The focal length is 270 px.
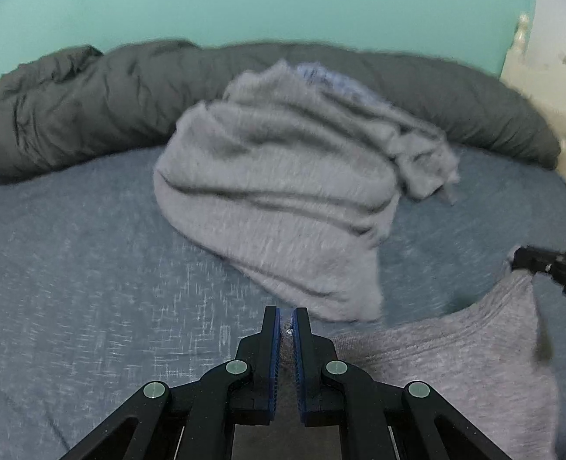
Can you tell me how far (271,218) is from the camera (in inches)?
11.70

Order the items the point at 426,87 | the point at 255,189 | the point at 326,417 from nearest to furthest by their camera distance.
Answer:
the point at 326,417 < the point at 255,189 < the point at 426,87

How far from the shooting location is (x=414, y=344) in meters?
0.13

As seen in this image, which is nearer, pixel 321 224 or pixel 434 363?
pixel 434 363

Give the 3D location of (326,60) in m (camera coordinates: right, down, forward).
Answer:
(0.094, -0.370, 0.497)

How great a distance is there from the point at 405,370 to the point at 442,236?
0.31 meters

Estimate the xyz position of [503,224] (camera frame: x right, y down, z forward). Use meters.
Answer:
(0.438, -0.017, 0.400)

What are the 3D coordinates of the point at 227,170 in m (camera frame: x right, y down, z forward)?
(-0.065, -0.070, 0.309)

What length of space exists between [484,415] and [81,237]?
475 millimetres

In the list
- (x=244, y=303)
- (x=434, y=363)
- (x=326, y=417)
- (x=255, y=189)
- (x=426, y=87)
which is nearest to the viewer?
(x=326, y=417)

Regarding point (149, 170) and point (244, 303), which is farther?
point (149, 170)

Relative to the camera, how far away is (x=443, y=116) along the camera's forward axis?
1.657 ft

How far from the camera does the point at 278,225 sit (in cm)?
29.2

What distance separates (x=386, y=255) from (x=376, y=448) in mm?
316

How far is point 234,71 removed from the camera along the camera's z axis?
423 millimetres

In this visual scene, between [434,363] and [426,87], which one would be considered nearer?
[434,363]

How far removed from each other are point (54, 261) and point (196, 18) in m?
0.71

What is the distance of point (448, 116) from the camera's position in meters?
0.51

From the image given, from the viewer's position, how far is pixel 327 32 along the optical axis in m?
0.64

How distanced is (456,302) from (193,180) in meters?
0.36

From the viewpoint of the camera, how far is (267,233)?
28.9cm

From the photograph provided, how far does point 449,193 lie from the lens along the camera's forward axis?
0.44 metres

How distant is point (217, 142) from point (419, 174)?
342 millimetres
